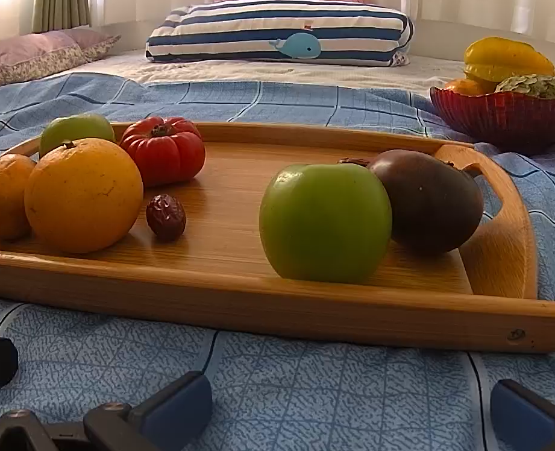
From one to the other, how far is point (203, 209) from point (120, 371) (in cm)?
13.5

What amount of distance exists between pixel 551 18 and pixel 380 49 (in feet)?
2.811

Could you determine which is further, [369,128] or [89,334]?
[369,128]

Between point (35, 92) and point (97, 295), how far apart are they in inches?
24.40

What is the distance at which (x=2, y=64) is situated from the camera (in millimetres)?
1121

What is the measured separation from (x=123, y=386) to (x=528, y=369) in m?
0.159

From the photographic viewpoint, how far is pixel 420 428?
0.434ft

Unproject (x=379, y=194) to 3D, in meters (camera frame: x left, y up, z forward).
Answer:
(-0.041, 0.013, 0.179)

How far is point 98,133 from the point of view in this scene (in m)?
0.290

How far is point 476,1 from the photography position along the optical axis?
138.0cm

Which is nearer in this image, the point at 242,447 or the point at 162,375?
the point at 242,447

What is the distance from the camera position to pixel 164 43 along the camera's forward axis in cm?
116.5

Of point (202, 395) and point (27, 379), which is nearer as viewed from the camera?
point (202, 395)

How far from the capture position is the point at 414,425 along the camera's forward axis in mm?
134

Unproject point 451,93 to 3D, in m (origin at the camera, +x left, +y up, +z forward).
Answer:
(-0.195, 0.158, 0.479)

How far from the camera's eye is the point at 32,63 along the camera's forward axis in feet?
3.993

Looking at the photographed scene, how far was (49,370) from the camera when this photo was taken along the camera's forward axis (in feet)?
0.523

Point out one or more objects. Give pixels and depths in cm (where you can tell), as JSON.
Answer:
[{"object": "yellow star fruit", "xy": [506, 56], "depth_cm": 48.5}, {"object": "red glass bowl", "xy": [511, 114]}, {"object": "dark purple-brown fruit", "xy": [432, 198], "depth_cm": 19.9}]
